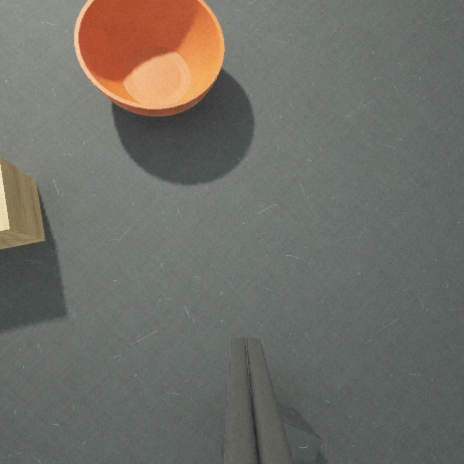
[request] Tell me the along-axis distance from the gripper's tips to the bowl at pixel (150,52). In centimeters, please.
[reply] 18.2 cm.
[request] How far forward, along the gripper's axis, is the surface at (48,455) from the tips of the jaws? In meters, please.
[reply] 0.046 m.
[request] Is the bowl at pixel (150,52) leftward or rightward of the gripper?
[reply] Left.
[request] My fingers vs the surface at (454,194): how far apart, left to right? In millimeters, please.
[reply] 218 mm right.
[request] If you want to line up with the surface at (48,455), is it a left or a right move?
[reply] Left.
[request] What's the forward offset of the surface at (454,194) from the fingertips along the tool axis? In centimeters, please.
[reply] 17.5 cm.
